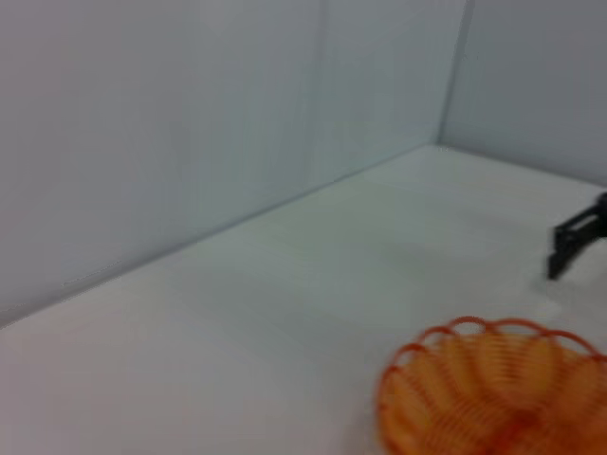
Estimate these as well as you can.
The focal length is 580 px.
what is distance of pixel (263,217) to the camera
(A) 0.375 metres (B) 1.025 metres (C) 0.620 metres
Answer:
C
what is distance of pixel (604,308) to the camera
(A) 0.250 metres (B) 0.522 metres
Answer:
B
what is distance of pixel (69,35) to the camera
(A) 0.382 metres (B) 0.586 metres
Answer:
A
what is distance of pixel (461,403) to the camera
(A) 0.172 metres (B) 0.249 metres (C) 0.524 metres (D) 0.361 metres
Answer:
D
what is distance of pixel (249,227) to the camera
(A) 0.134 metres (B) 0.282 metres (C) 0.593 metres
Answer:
C
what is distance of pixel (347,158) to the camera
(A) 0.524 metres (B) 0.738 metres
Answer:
B
